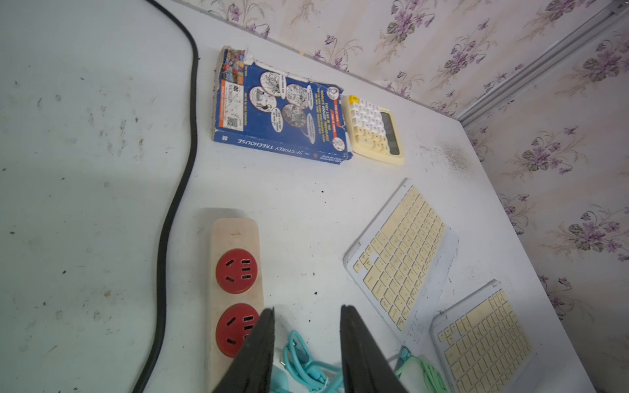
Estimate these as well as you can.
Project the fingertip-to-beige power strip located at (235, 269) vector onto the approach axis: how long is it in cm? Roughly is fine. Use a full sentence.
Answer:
Projected onto the approach axis, the distance from the fingertips to the beige power strip located at (235, 269) comes to 9 cm.
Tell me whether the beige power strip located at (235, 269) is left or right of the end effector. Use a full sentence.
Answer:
Relative to my fingers, the beige power strip located at (235, 269) is on my left.
